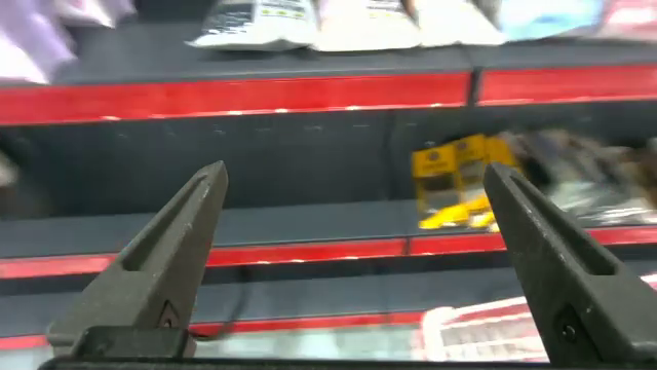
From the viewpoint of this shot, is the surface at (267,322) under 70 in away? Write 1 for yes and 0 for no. 1
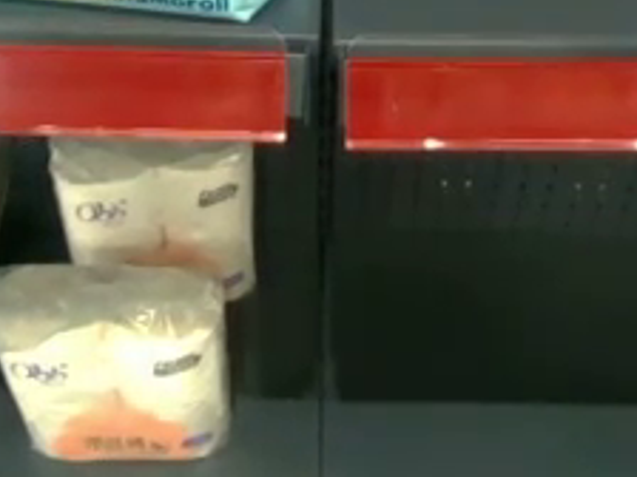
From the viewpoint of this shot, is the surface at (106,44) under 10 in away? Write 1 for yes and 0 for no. 0
